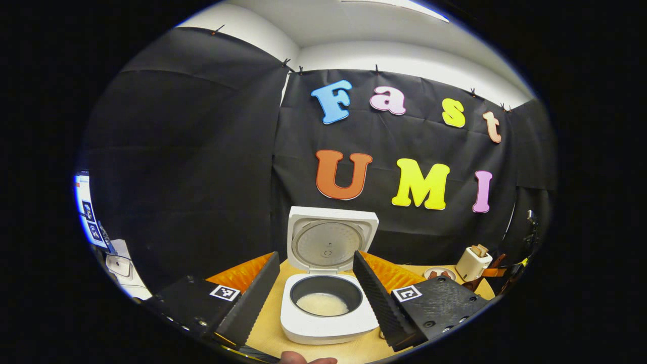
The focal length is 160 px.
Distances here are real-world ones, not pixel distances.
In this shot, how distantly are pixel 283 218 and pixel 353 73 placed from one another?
3.743 ft

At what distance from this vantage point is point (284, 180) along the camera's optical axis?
919mm

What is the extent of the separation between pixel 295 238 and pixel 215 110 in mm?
688

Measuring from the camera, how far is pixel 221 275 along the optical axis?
82 millimetres

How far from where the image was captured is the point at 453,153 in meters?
0.68

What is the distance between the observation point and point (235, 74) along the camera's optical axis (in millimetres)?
526

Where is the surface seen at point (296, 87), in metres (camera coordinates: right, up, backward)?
(-0.167, 0.721, -0.870)

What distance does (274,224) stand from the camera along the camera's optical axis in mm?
950

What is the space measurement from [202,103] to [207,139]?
191 mm

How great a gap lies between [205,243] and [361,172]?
2.973 feet

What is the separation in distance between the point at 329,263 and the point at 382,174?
583 millimetres

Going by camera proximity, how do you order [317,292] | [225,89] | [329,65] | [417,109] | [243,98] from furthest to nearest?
[329,65]
[417,109]
[243,98]
[225,89]
[317,292]

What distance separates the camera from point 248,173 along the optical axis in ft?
2.55

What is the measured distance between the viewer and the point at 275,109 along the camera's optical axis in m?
0.84

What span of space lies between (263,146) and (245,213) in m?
0.43

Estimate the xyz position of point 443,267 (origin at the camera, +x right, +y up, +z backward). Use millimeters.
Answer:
(606, -474, -533)

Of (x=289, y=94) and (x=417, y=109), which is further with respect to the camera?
(x=289, y=94)

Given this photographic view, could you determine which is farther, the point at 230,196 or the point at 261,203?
the point at 261,203

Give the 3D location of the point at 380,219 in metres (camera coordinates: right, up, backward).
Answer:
(0.313, -0.213, -0.807)

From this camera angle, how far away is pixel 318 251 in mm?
405

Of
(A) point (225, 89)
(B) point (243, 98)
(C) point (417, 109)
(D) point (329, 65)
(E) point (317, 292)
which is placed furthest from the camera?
(D) point (329, 65)

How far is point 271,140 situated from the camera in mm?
869
